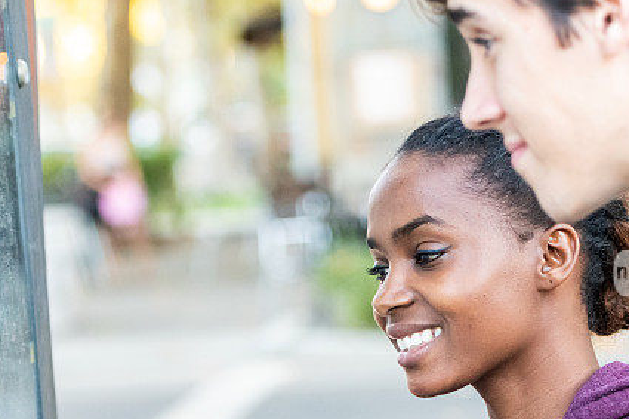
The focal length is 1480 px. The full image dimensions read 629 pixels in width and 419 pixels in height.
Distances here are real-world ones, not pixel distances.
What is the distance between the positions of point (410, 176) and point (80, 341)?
36.3 feet

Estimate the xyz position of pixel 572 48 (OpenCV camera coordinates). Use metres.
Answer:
(0.21, -0.13, 1.22)

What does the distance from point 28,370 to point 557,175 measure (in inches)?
33.5

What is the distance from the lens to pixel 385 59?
15.4 m

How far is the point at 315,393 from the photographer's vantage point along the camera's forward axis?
9484 mm

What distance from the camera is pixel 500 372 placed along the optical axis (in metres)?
1.84

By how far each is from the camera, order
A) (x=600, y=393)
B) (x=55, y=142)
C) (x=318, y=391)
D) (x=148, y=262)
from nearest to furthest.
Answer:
(x=600, y=393) < (x=318, y=391) < (x=148, y=262) < (x=55, y=142)

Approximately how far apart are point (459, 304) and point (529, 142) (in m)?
0.56

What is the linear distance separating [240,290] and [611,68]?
14.8m

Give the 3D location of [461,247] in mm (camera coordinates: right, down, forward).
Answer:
(183, 48, 1835)

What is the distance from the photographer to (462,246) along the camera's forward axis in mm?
1835

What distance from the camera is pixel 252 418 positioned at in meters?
8.89

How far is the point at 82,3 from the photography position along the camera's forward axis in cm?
3112

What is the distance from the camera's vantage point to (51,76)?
29.0m

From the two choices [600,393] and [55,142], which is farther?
[55,142]

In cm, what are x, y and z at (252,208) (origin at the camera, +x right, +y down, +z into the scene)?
(-116, -3, 2761)

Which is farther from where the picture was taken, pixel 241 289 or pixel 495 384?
pixel 241 289

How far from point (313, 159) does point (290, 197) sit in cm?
146

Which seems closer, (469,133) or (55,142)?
(469,133)

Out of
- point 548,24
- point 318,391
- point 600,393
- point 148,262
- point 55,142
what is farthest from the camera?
point 55,142

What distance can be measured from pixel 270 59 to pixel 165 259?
2187 centimetres

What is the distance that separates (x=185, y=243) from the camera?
2133 centimetres

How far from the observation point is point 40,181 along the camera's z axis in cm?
188
